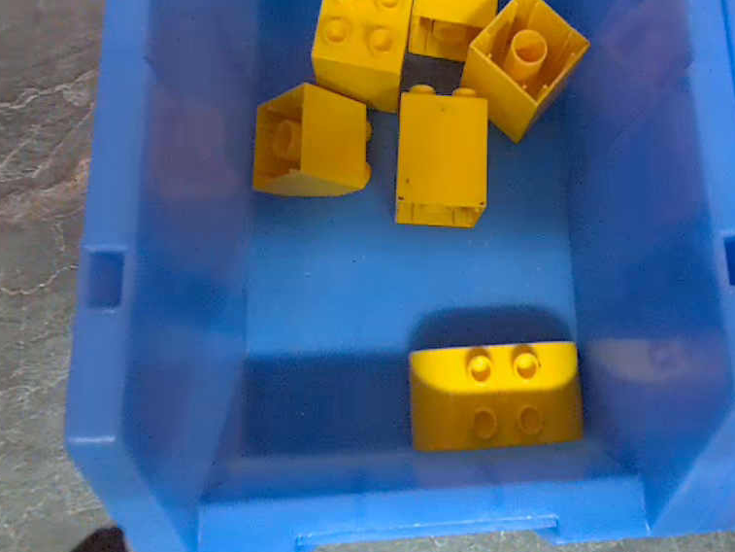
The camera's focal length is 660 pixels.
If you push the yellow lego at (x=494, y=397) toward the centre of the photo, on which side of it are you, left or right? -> right
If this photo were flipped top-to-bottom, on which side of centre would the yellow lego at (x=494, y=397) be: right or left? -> right
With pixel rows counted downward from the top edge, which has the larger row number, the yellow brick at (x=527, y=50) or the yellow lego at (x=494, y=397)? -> the yellow lego
